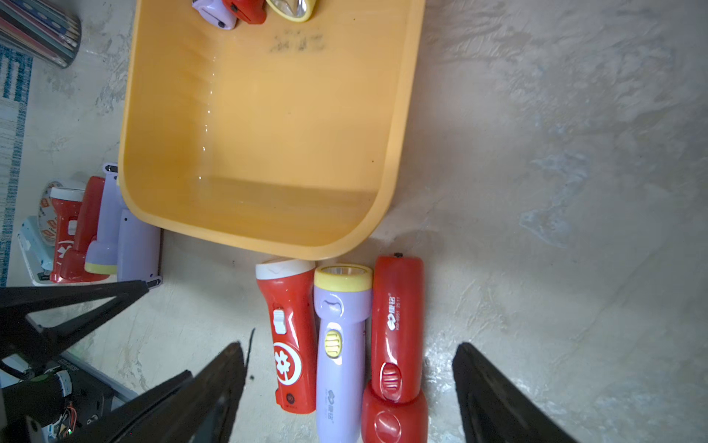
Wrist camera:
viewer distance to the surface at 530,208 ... 17.2cm
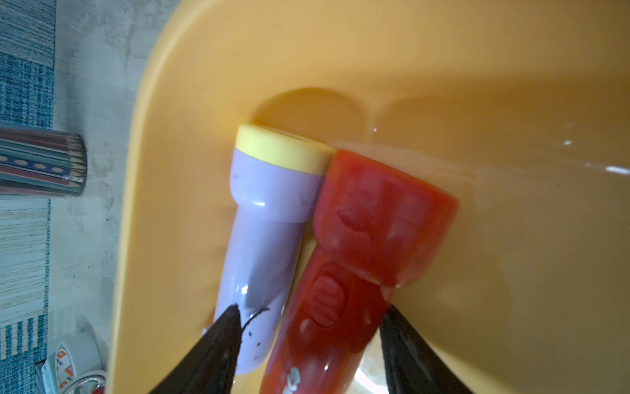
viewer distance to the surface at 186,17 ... 6.8cm
